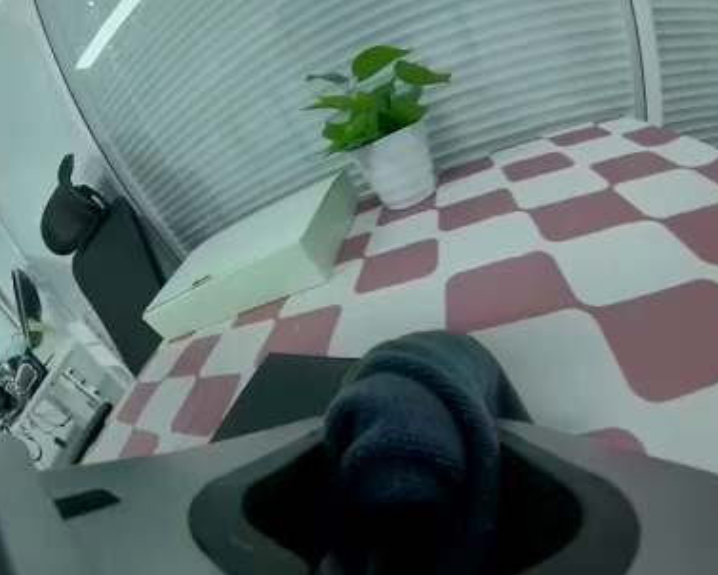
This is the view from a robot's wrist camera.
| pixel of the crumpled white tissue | Not found. |
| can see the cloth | Yes. |
